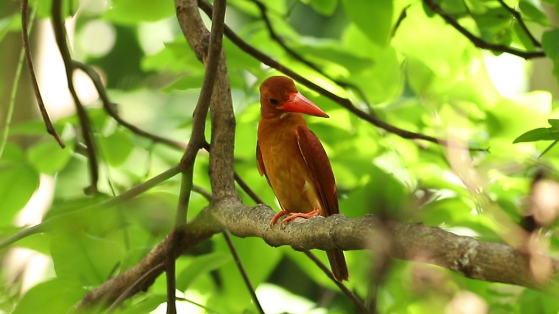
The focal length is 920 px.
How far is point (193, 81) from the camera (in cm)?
91.6
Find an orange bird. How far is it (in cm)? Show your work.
Position in the image: (296, 158)
Edge pixels: (269, 78), (336, 279)
Size in the image = sqrt((336 - 269)^2 + (279 - 78)^2) = 212 px
Actual size: about 22.0 cm
Distance = focal length * actual size / size in the image = 920 * 22.0 / 212 = 95.5 cm
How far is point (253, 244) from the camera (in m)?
0.89
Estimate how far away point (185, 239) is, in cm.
80.4
